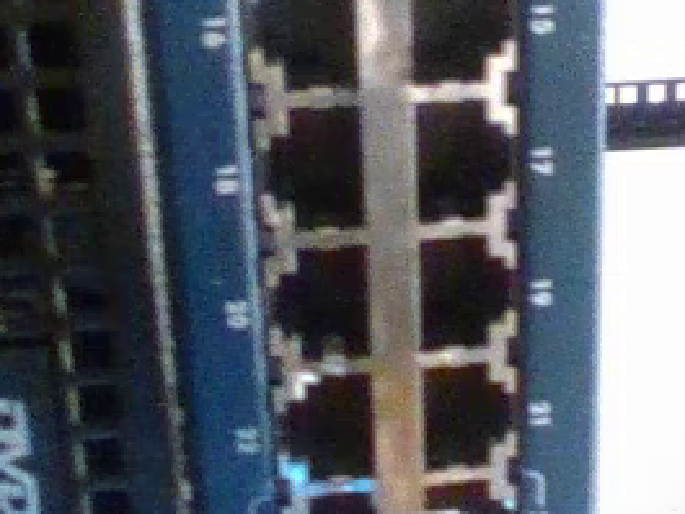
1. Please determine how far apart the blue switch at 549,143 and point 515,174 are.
0.5 cm.
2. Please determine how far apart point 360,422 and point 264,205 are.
2.6 cm.
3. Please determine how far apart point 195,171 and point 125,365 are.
2.0 cm.
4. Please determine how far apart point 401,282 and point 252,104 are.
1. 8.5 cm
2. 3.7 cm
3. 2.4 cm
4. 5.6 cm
3
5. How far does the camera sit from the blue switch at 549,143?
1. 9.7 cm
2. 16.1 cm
2
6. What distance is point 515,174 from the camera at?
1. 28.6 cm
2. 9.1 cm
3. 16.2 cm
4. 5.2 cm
3
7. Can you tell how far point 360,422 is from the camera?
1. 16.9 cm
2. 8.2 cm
1
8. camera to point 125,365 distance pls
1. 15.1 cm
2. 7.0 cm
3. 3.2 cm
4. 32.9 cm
1
